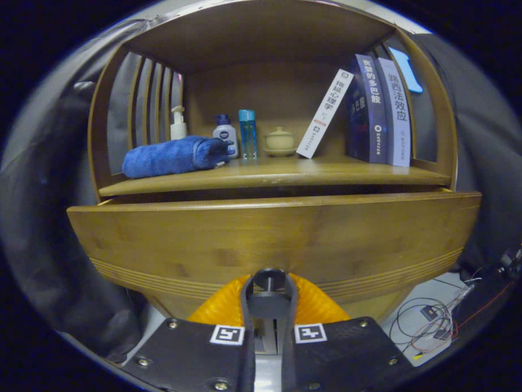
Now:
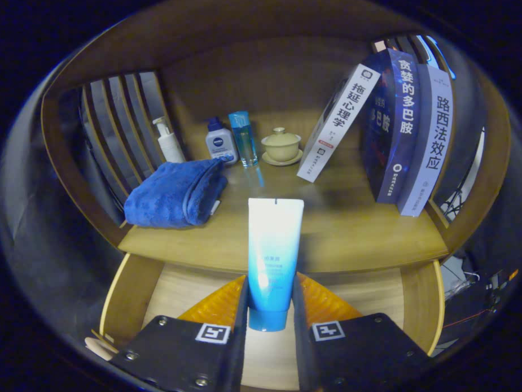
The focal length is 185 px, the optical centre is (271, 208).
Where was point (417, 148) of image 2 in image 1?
[387, 111]
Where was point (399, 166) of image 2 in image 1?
[379, 127]
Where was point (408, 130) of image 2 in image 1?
[377, 101]
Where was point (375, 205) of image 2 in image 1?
[369, 164]
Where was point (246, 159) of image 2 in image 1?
[247, 153]
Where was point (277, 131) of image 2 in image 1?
[277, 129]
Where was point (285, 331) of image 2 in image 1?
hidden
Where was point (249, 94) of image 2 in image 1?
[254, 104]
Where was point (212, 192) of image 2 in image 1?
[219, 153]
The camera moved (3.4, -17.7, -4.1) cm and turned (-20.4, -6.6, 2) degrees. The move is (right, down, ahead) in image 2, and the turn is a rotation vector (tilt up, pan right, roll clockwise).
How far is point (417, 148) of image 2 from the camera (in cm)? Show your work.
Same point in image 1: (387, 111)
Lens distortion: too large to triangulate
Depth ≈ 16.0 cm
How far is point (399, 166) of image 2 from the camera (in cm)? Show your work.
Same point in image 1: (379, 127)
Lens distortion: too large to triangulate
Depth ≈ 19.8 cm
